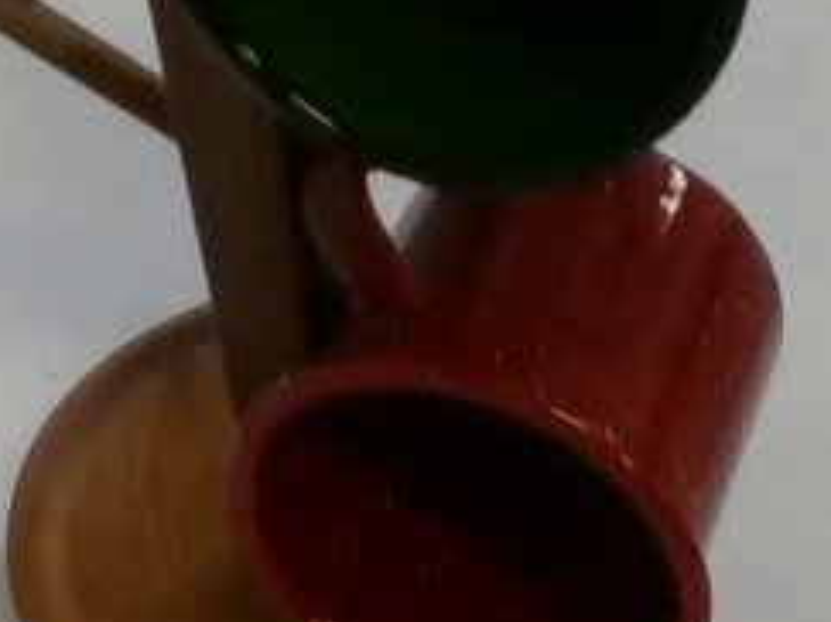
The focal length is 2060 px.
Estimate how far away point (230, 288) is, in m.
0.414
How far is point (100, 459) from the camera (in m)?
0.504
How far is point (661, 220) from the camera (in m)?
0.410
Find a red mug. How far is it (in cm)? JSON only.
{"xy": [477, 497], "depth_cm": 46.1}
